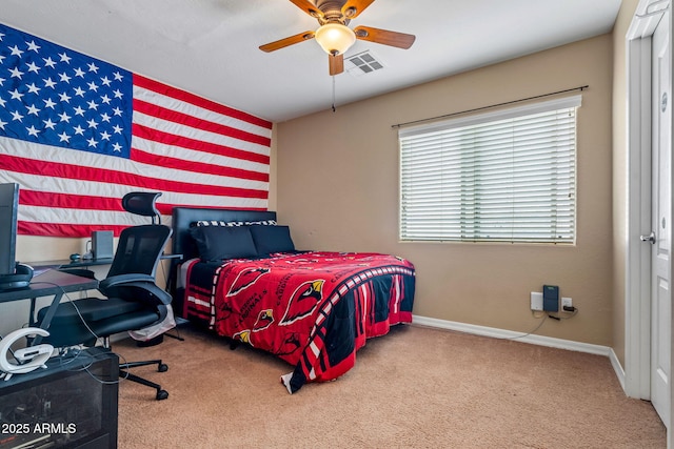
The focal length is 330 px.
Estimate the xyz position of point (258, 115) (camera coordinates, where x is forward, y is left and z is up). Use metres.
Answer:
(4.27, 1.02, 1.42)

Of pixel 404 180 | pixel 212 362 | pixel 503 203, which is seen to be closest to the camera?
pixel 212 362

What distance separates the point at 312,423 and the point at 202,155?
9.84 ft

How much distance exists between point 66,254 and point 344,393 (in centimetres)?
248

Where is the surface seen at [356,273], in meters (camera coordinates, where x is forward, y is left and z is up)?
(2.38, -0.14, -0.36)

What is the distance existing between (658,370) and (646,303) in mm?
351

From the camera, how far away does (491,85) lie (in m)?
3.00

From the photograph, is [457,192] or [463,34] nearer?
[463,34]

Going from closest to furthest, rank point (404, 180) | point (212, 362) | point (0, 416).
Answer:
point (0, 416) < point (212, 362) < point (404, 180)

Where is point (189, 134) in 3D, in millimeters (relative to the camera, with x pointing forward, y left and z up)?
(3523, 1586, 971)

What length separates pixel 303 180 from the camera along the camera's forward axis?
431 cm

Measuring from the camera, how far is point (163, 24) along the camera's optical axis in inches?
93.9

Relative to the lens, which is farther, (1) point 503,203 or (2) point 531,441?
(1) point 503,203

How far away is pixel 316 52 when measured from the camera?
109 inches

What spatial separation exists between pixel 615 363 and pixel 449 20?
104 inches

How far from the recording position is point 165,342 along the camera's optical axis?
2.86m

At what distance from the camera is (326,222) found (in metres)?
4.10

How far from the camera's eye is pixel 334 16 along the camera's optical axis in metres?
1.98

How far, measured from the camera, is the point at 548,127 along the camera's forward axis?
9.01 feet

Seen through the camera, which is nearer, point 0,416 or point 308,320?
point 0,416

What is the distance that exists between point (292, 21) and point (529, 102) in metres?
2.06

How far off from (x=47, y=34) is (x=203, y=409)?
9.70 feet

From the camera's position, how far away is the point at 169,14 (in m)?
2.27
